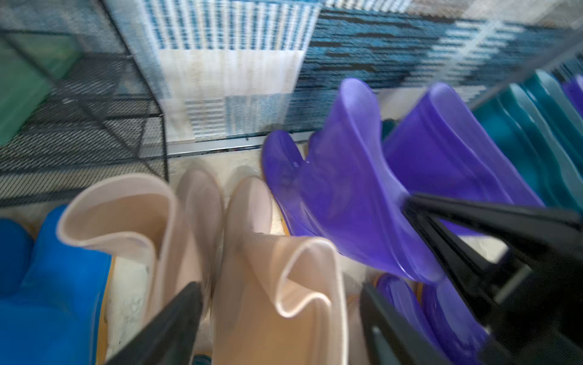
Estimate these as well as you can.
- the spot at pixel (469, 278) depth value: 5.2 in.
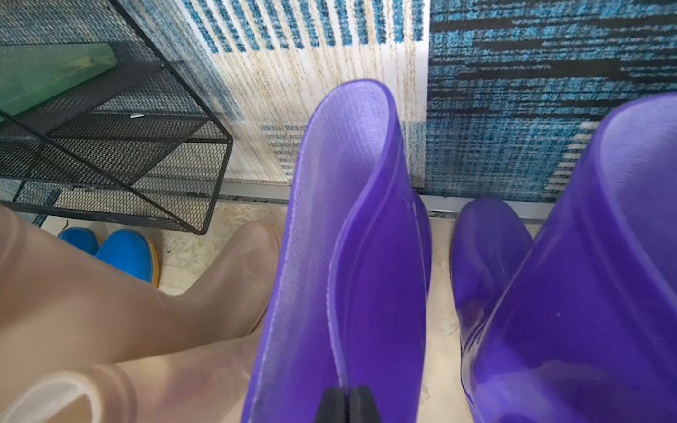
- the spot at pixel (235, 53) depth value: 12.7 in.
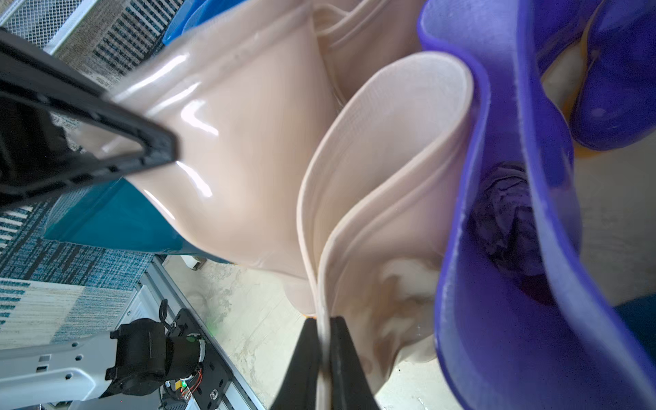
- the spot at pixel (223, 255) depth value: 6.2 in.
